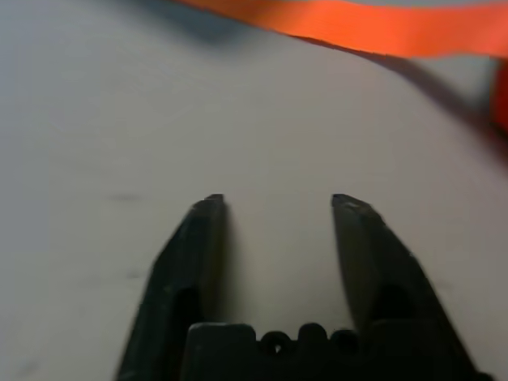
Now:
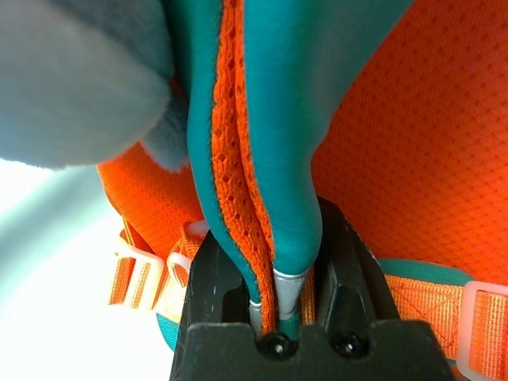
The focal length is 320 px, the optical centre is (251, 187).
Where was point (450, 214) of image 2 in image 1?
out of view
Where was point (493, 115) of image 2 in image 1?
out of view
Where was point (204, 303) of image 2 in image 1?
moved
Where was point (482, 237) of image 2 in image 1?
out of view
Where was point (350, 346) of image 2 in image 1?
on the gripper
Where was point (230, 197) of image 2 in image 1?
moved
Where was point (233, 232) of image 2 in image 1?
moved
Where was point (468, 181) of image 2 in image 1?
out of view
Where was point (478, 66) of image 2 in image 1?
out of view
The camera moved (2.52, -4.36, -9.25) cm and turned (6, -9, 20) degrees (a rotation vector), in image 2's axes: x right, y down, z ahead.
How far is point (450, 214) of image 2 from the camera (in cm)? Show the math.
Same point in image 1: out of view, so can't triangulate
Estimated depth ≈ 11.5 cm
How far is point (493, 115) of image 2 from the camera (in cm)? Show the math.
Same point in image 1: out of view, so can't triangulate
Estimated depth ≈ 9.6 cm
